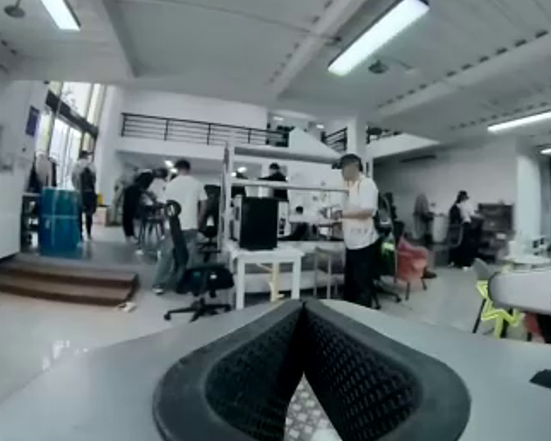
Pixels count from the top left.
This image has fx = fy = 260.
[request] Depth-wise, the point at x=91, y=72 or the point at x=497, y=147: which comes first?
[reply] The point at x=91, y=72 is in front.
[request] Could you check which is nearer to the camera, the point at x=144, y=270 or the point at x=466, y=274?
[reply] That's the point at x=144, y=270.
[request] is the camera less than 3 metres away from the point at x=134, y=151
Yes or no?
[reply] no
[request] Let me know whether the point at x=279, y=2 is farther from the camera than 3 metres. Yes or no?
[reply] no
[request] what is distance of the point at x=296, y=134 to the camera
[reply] Roughly 7.60 metres from the viewpoint.
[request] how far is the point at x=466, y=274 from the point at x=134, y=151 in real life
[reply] 7.91 metres or so.
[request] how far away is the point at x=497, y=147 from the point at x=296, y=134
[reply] About 5.43 metres.
